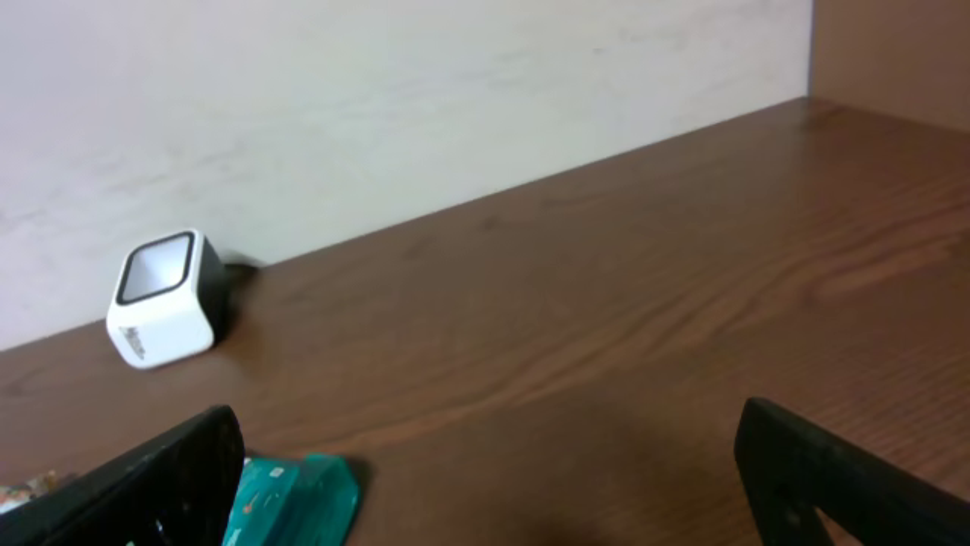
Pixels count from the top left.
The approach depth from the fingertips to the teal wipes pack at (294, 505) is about 108 mm.
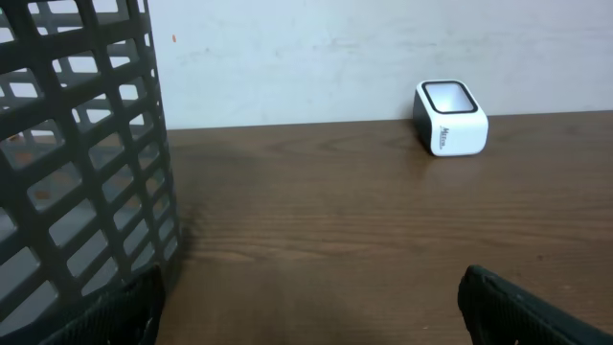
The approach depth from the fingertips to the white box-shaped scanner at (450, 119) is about 368 mm.
